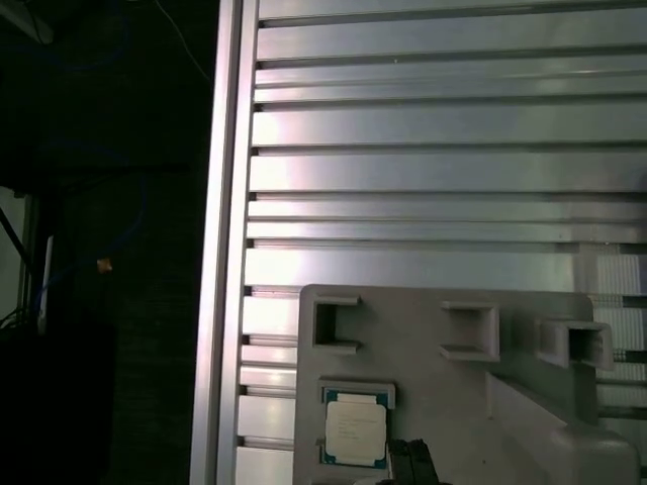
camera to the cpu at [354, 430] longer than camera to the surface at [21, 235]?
No
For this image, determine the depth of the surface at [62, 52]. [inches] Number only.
50.0
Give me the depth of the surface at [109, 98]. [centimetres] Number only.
122.7
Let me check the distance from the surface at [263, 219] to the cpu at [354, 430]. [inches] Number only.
7.0
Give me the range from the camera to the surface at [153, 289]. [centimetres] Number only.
113.1
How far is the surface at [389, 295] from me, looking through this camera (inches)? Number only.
12.1
